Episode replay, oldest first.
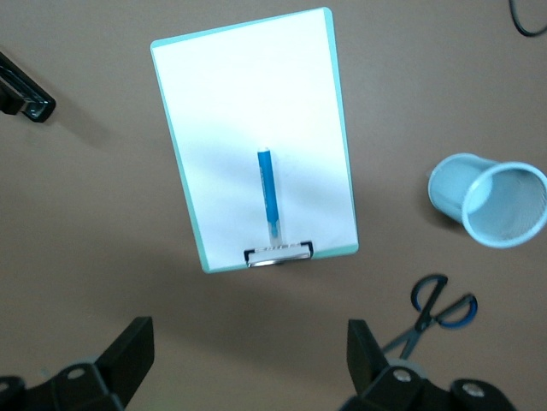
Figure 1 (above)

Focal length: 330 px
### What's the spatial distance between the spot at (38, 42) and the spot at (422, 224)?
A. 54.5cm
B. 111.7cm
A

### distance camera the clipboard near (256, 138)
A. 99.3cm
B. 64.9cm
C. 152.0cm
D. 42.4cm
D

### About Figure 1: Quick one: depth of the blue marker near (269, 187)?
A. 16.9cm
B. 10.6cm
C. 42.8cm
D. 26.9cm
C

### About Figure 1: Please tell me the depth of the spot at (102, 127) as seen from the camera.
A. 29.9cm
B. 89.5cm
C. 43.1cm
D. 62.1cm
C

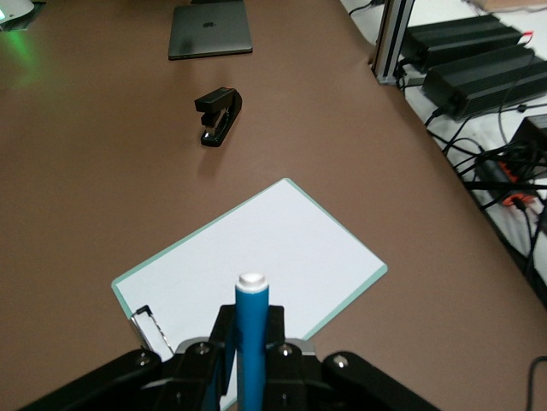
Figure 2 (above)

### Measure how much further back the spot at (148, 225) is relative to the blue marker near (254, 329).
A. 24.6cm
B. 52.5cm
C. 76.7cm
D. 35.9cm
D

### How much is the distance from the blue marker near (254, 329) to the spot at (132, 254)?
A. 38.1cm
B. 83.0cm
A

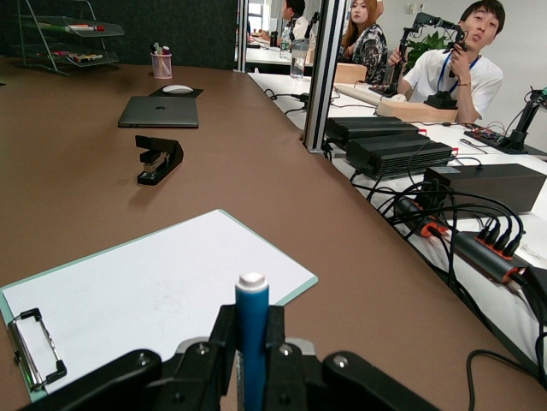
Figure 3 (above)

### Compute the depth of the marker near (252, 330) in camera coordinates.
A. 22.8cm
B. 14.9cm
B

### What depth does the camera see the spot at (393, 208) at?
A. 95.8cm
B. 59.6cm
B

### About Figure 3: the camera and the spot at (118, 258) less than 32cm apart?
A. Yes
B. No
B

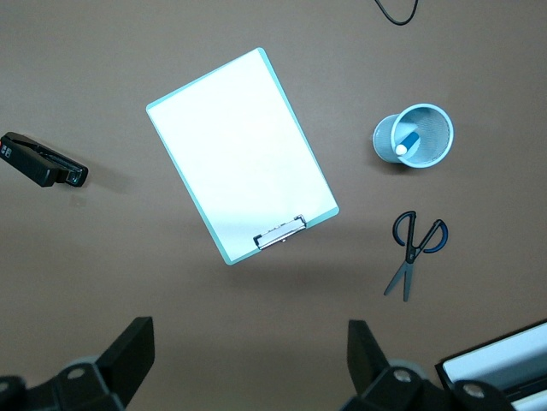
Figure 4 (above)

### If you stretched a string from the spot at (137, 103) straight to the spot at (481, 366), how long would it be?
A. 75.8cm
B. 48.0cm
A

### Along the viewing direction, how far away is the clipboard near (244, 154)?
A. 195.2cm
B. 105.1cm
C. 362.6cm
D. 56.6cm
D

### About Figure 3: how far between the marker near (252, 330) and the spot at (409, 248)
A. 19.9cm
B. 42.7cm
B

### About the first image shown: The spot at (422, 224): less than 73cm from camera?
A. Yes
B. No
A

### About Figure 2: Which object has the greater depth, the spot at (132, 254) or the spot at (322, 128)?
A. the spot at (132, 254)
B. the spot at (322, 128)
B

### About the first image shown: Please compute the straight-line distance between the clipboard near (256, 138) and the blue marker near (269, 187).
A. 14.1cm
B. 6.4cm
B

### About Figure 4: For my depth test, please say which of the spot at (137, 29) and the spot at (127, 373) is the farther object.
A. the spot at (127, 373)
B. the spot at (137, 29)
B

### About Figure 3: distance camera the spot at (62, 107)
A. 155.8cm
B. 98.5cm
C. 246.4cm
B

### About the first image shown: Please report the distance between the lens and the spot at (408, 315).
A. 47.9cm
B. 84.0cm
A

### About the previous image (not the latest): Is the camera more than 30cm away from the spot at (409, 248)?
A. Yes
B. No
A

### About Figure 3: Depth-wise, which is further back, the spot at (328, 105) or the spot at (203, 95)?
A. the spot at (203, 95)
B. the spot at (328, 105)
A

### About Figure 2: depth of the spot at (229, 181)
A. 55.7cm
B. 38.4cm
A

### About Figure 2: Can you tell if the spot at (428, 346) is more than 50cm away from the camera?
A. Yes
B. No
B

